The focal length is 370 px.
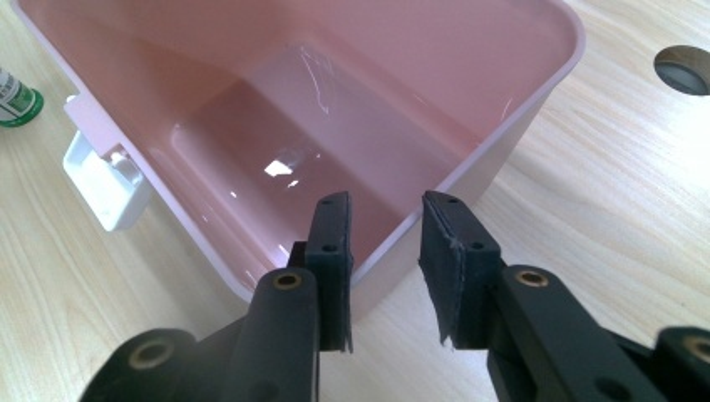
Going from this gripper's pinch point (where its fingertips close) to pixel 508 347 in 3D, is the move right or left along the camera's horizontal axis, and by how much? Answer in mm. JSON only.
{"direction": "right", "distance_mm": 20}

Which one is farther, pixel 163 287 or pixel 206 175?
pixel 206 175

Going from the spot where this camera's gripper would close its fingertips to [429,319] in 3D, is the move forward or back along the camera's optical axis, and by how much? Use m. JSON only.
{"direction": "forward", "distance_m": 0.105}

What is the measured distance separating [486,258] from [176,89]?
264mm

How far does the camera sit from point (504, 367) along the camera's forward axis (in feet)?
0.222

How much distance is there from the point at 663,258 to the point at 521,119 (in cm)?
16.9

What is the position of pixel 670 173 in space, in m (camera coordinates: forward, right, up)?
(0.242, 0.212, 0.018)

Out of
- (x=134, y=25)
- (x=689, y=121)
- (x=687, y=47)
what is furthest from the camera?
(x=687, y=47)

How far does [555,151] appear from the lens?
0.837 feet

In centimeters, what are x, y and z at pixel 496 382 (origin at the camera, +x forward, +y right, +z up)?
(7.0, 2.7, -3.5)

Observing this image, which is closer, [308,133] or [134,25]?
[134,25]

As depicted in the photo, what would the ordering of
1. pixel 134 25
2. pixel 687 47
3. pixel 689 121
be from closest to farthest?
pixel 134 25
pixel 689 121
pixel 687 47

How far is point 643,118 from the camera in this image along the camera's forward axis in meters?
0.260

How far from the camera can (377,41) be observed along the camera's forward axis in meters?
0.258

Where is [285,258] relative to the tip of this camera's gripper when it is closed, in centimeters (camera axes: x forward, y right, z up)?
(12.1, -5.3, -3.1)

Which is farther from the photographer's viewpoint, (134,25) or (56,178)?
(56,178)

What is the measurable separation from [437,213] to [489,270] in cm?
2.1

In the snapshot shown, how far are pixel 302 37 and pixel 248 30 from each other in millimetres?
48

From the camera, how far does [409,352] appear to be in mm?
211

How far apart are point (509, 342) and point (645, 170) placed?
249 mm

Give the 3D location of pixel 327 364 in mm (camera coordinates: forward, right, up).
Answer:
(212, -16, -96)

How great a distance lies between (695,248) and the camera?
0.726 feet

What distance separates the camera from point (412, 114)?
0.269 m

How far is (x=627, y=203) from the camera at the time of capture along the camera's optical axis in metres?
0.236

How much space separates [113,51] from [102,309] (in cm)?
16.2

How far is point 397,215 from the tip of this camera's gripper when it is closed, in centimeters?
12.9

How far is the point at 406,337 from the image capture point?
21.4 cm
